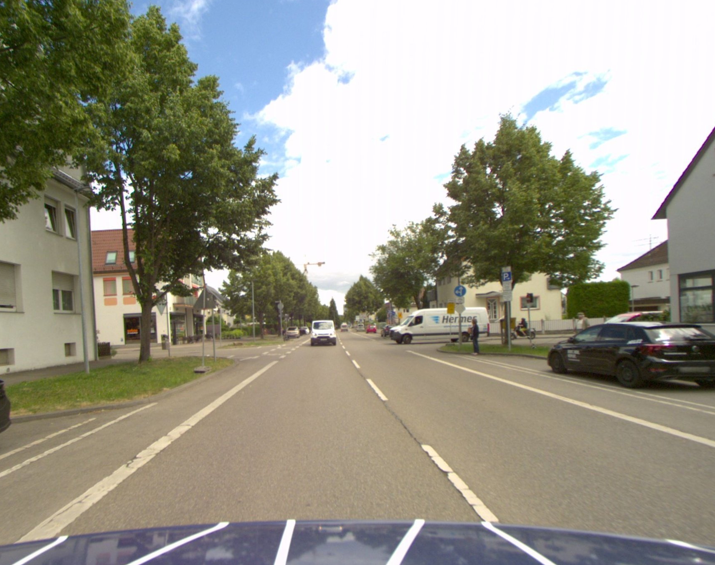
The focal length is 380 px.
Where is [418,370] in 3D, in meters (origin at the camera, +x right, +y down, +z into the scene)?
(1.97, 3.07, 13.34)

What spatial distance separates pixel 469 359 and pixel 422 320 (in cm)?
1272

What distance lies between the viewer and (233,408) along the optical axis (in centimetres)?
729

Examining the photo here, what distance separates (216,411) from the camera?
23.0 feet

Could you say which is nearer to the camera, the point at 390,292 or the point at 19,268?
the point at 19,268

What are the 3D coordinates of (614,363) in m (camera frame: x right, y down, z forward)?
(5.57, 1.87, 9.41)

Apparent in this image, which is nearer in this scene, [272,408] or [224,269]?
[272,408]

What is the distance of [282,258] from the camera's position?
55.0m

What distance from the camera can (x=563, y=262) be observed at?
19.4 metres

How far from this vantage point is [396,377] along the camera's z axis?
39.1 ft

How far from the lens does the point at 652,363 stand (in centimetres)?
869

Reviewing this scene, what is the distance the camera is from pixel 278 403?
25.7ft

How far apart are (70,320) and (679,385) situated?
1911 cm

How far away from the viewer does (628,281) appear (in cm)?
4852

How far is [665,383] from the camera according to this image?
28.2 feet

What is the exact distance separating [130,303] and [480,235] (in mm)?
28783

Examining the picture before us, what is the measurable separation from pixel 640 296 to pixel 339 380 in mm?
46609

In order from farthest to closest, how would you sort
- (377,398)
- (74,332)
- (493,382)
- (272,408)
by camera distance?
(74,332)
(493,382)
(377,398)
(272,408)

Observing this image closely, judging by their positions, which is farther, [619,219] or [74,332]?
[619,219]

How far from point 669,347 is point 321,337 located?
76.2 ft

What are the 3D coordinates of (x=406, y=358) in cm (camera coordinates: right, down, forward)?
(211, 357, 1795)

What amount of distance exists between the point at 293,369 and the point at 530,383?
771 cm

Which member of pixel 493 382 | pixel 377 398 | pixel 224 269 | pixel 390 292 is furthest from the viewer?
pixel 390 292
